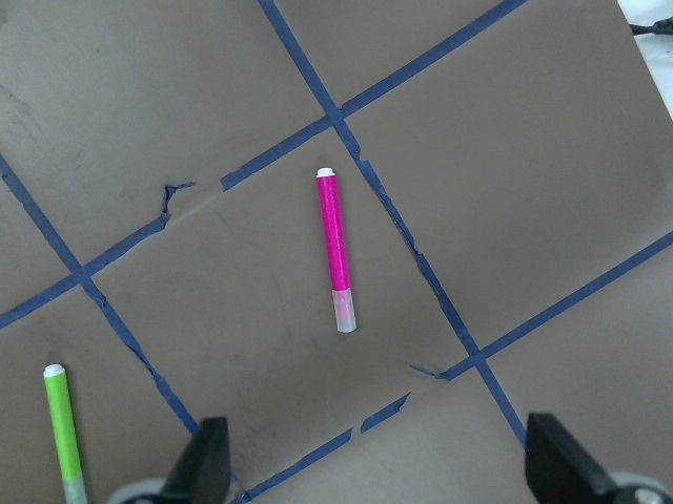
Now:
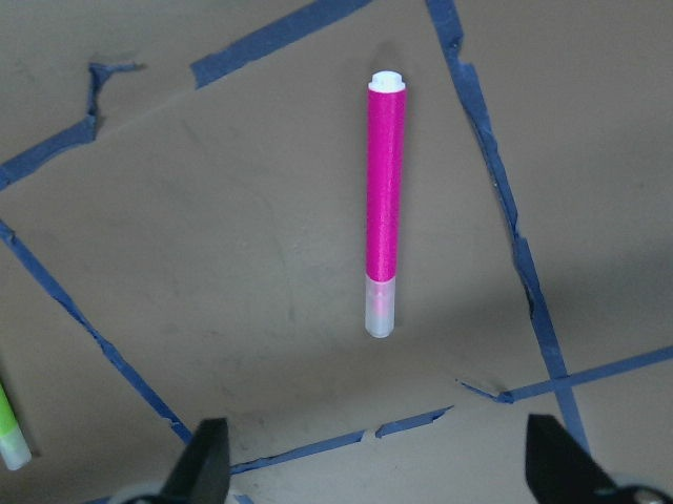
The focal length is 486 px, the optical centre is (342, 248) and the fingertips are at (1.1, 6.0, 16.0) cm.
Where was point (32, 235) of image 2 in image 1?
[117, 298]
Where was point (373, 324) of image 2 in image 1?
[342, 324]
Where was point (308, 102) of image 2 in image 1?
[285, 191]
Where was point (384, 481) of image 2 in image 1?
[375, 479]
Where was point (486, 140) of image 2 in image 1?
[384, 198]
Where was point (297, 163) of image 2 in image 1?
[282, 227]
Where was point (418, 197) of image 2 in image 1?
[354, 236]
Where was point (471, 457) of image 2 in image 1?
[436, 440]
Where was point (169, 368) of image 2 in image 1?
[205, 393]
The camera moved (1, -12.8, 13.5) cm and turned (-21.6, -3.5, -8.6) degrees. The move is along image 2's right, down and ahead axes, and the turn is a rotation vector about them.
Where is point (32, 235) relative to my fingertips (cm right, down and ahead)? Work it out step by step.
In image 1: (117, 298)
Lens distortion: small
Without the rotation = (117, 298) rotated by (21.6, 3.5, 8.6) degrees = (152, 79)
Shift in y = 79 − 235 = -156 px
Pixels from centre = 79 − 248 = -169 px
Depth = (focal length × move down − pixels from centre × move ahead) ÷ shift = (486 × (-12.8) − (-169) × 13.5) ÷ (-156) = (-6220.8 − (-2281.5)) ÷ (-156) = -3939.3 ÷ (-156) = 25.3 cm
Right of the camera = (x − centre x) × depth ÷ focal length = (32 − 342) × 25.3 ÷ 486 = -16.1 cm
Down from the camera = (y − centre y) × depth ÷ focal length = (235 − 248) × 25.3 ÷ 486 = -0.7 cm
From the fingertips = (right, down, depth) − fingertips = (-16.1, -0.7, 25.3) − (1.1, 6.0, 16.0) = (-17.2, -6.7, 9.3) cm
Is that point where the fingertips would close? no
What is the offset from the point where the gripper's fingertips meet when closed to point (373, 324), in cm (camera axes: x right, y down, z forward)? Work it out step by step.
In image 1: (342, 324)
Lens distortion: small
Without the rotation = (342, 324) rotated by (21.6, 3.5, 8.6) degrees = (375, 140)
Shift in y = 140 − 324 = -184 px
Pixels from centre = 140 − 248 = -108 px
Depth = (focal length × move down − pixels from centre × move ahead) ÷ shift = (486 × (-12.8) − (-108) × 13.5) ÷ (-184) = (-6220.8 − (-1458)) ÷ (-184) = -4762.8 ÷ (-184) = 25.9 cm
Right of the camera = (x − centre x) × depth ÷ focal length = (373 − 342) × 25.9 ÷ 486 = 1.7 cm
Down from the camera = (y − centre y) × depth ÷ focal length = (324 − 248) × 25.9 ÷ 486 = 4.1 cm
From the fingertips = (right, down, depth) − fingertips = (1.7, 4.1, 25.9) − (1.1, 6.0, 16.0) = (0.6, -1.9, 9.9) cm
Is that point where the fingertips would close? no
